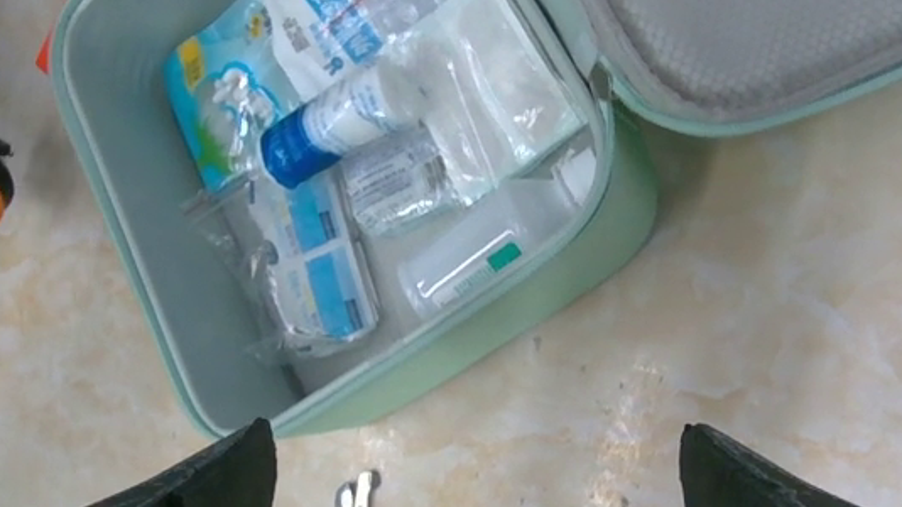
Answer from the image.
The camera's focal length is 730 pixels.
> If grasping right here misses the scissors at 353,496, should the retry be further to the left or right in the camera view?
left
> If the image is read out row by row starting from the top, is the medicine kit at 353,97 reached before the scissors at 353,496?
yes
